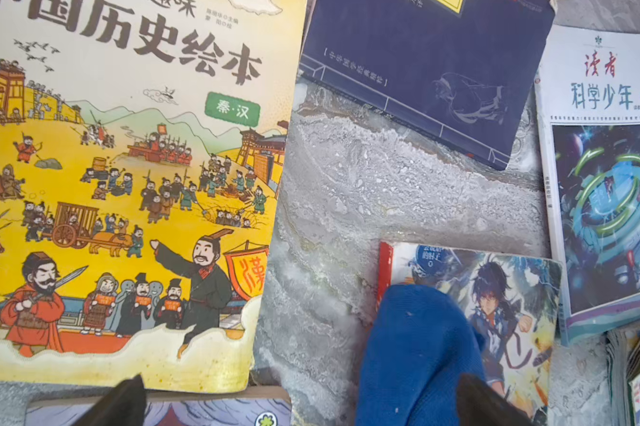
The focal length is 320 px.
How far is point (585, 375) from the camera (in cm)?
29.3
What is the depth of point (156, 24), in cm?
17.8
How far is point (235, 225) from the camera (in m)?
0.18
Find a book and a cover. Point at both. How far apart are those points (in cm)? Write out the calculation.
Book: at (427, 31), depth ≈ 23.0 cm
Cover: at (603, 74), depth ≈ 30.9 cm
Gap in the image plane ≈ 20.0 cm
Depth gap = 30.9 − 23.0 = 7.9 cm
Total distance = √(gap in the image plane² + depth gap²) = √(20.0² + 7.9²) = 21.5 cm
